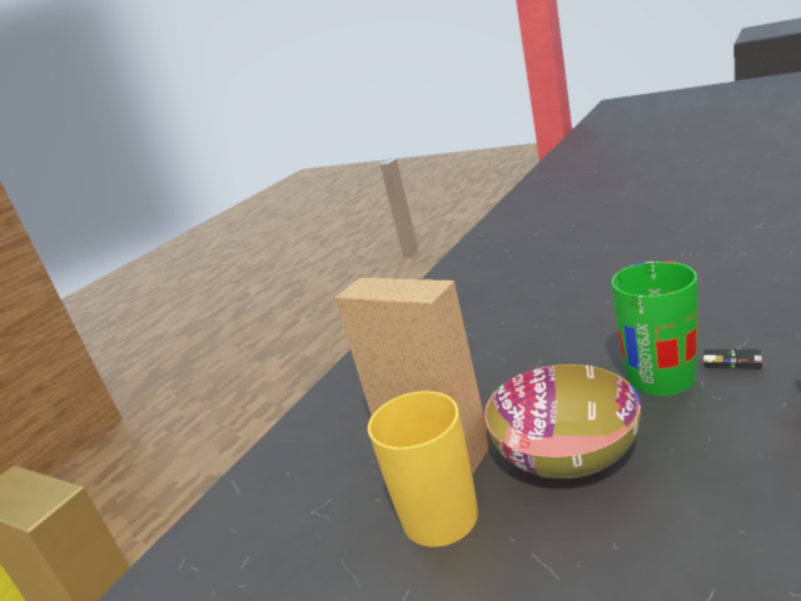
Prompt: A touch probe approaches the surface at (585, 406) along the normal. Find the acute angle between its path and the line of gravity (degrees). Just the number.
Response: 41

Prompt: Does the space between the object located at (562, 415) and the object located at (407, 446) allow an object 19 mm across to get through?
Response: yes

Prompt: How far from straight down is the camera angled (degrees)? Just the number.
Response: 66

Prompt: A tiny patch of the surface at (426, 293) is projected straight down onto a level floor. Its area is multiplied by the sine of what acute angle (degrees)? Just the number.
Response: 90

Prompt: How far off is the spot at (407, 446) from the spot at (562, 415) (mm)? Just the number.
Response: 168

